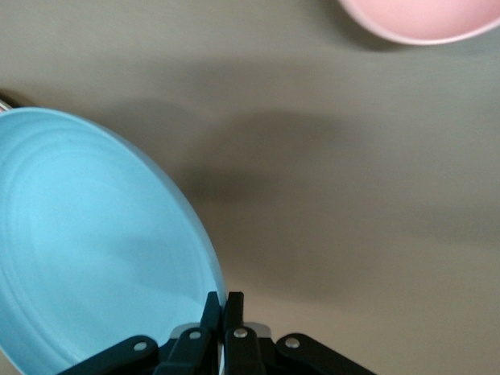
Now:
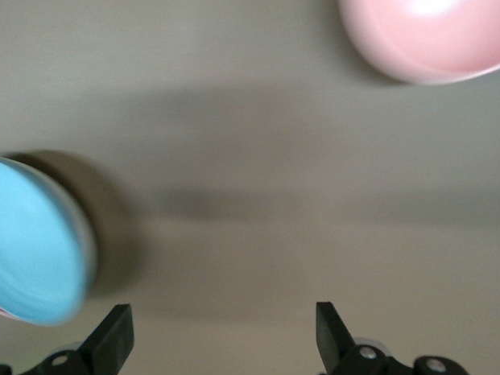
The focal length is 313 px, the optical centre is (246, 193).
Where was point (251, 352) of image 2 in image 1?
hidden
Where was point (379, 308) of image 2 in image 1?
[340, 281]
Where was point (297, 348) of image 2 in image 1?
[256, 312]
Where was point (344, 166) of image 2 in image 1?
[317, 130]
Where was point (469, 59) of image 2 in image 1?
[456, 19]
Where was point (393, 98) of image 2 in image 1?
[375, 60]
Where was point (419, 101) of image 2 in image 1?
[403, 66]
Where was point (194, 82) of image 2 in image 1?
[171, 23]
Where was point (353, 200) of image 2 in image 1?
[324, 167]
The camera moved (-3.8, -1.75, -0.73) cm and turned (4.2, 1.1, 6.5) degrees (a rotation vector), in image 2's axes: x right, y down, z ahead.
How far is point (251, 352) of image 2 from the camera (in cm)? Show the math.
In image 1: hidden, so can't triangulate
Estimated depth ≈ 38.5 cm
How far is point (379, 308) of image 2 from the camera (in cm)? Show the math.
In image 1: (340, 281)
Lens distortion: small
Without the rotation = (340, 281) rotated by (-4.2, -1.1, -6.5) degrees = (346, 294)
Disparity in x = 346 - 379 = -33 px
Pixels from centre = 346 - 246 = 100 px
Depth = (focal length · move right - pixels from centre · move ahead) / disparity = (313 · (-3.8) - 100 · (-0.73)) / (-33) = (-1189.4 - (-73)) / (-33) = -1116.4 / (-33) = 33.8 cm
